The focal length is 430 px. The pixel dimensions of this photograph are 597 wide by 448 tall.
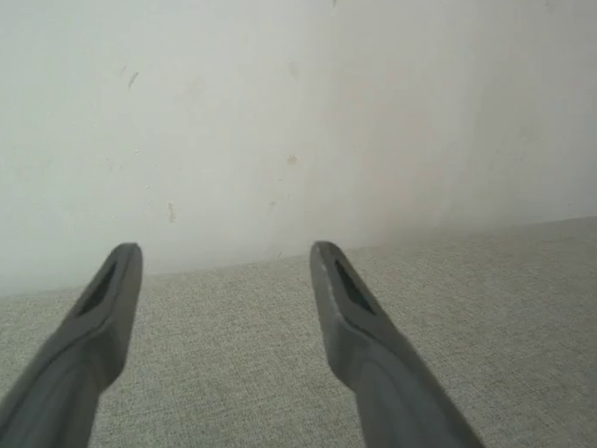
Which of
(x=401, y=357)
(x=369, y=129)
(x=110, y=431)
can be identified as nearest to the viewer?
(x=401, y=357)

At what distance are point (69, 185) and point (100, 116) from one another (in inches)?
2.70

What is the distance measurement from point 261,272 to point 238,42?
7.84 inches

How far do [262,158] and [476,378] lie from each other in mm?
269

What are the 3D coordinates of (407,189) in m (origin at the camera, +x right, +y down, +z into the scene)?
(0.125, -0.040, 0.522)

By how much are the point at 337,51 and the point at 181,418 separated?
34.0 centimetres

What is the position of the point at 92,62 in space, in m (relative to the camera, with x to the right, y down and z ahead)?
(-0.165, -0.130, 0.326)

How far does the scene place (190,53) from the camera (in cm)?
35.4

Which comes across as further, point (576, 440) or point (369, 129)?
point (369, 129)

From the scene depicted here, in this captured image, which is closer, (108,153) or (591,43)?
(108,153)

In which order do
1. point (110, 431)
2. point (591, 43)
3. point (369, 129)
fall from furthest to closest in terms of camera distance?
point (591, 43) → point (369, 129) → point (110, 431)

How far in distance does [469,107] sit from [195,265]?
1.139ft

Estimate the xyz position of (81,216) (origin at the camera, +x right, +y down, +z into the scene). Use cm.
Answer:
(-19.8, -0.6, 37.9)

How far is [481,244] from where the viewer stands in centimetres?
39.9

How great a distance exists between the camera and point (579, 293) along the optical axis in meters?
0.327

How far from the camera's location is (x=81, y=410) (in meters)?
0.068

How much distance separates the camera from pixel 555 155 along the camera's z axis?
59.7 centimetres

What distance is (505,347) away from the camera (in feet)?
0.849

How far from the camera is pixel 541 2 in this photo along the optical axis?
1.562 feet

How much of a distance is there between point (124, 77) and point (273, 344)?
0.248m

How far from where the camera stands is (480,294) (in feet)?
1.030

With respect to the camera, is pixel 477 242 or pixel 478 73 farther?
pixel 478 73

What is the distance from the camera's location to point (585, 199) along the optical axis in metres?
0.667
